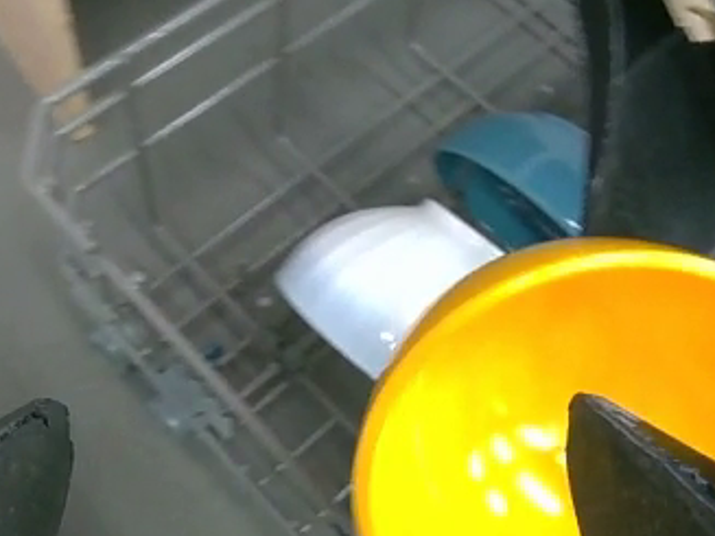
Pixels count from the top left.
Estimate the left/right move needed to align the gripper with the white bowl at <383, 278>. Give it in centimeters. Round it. 3cm to the right.
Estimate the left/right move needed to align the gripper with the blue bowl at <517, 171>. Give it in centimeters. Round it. 8cm to the right.
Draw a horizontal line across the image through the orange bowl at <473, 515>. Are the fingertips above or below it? Above.
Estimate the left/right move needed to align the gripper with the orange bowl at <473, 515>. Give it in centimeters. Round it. 4cm to the right.
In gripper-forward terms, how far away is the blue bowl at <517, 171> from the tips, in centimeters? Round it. Approx. 19cm.
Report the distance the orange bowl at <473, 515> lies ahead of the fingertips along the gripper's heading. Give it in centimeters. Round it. Approx. 2cm.
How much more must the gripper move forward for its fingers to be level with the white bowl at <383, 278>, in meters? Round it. Approx. 0.14m.
